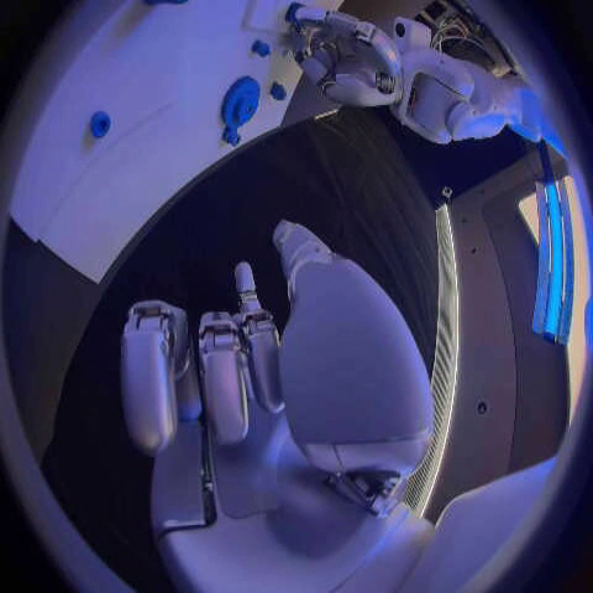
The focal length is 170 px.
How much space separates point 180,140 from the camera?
0.128 metres

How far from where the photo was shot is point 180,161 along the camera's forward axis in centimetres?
15.1

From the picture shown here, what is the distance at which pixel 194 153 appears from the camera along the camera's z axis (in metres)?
0.163
